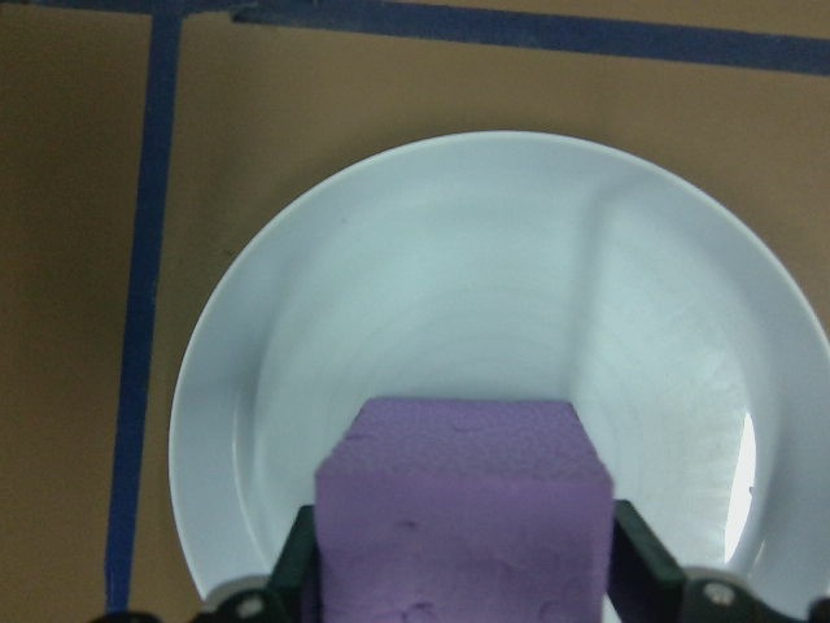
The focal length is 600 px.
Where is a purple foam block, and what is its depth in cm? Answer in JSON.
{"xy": [459, 506], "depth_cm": 12.7}
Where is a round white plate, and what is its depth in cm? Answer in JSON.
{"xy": [493, 261], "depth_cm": 18.0}
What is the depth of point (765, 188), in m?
0.17
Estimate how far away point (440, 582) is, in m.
0.13
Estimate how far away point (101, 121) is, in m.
0.20
